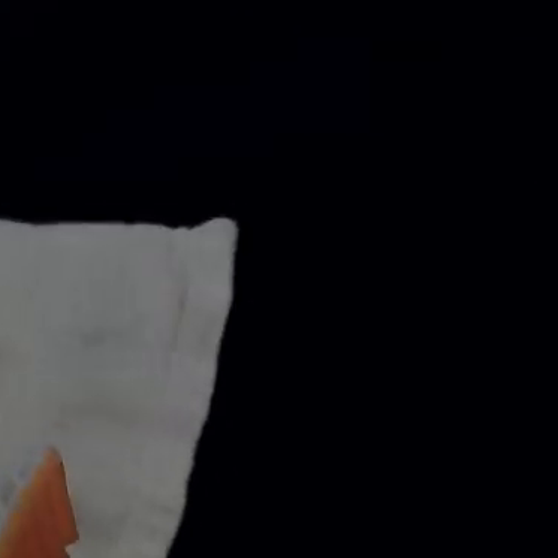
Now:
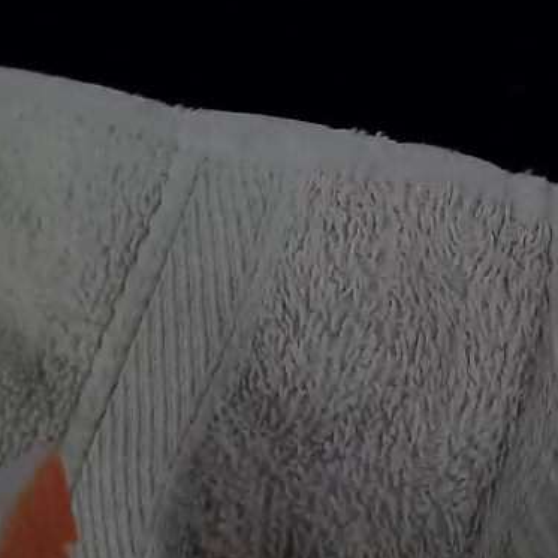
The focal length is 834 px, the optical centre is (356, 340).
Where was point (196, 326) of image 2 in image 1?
[57, 312]
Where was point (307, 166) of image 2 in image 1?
[102, 240]
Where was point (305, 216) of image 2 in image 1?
[101, 260]
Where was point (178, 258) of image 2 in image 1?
[49, 286]
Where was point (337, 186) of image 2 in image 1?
[114, 246]
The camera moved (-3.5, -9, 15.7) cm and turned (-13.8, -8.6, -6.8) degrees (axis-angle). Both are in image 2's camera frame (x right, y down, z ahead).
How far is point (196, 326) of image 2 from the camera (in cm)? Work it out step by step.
Match in image 1: (57, 312)
Lens distortion: too large to triangulate
Estimated depth: about 13.8 cm
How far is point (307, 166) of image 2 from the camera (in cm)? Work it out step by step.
Match in image 1: (102, 240)
Lens distortion: too large to triangulate
Estimated depth: about 13.9 cm
